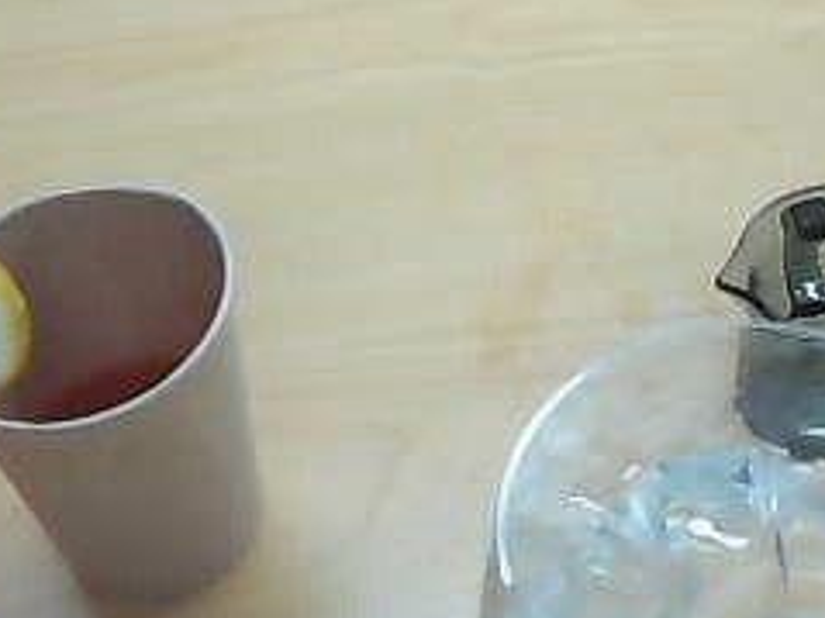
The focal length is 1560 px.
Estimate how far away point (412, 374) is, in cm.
47.0
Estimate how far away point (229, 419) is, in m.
0.386
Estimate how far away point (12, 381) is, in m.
0.390
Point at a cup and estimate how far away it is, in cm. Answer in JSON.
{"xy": [119, 433], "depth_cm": 35.1}
